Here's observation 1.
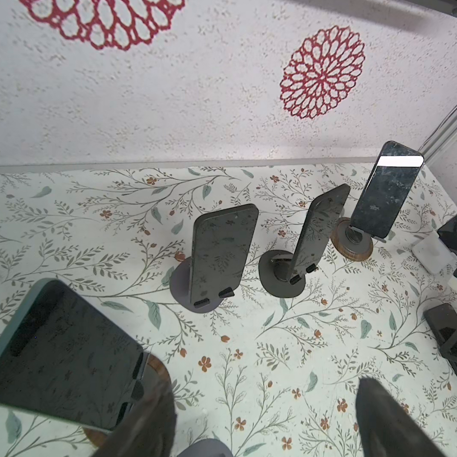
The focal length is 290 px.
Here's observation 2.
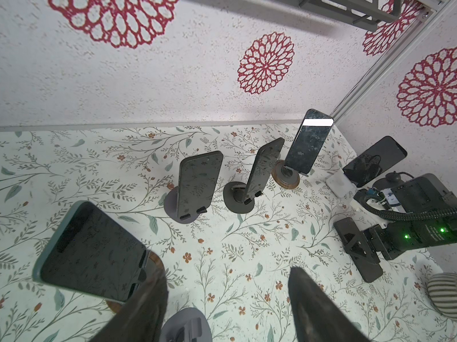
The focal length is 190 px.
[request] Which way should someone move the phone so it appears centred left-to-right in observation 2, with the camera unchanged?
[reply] Right.
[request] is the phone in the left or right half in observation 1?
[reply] Left.
